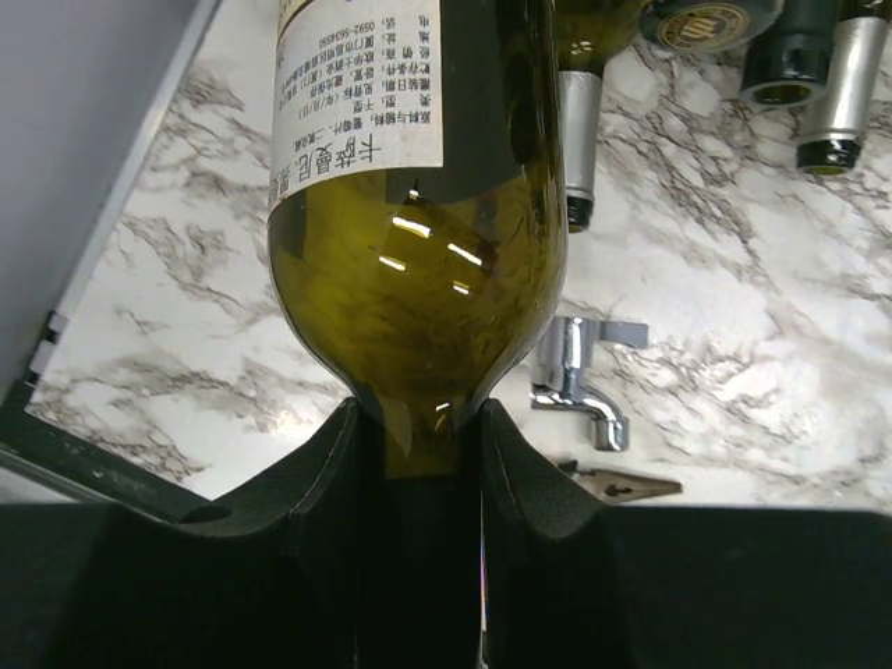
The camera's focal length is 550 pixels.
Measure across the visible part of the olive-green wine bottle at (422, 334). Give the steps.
Actual size ~ 5.4 cm
Endpoints: (297, 334), (538, 334)
Apparent size = 538 - 297 = 241 px
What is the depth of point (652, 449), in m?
0.341
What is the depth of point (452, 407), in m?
0.120
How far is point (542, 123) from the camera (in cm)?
12.0
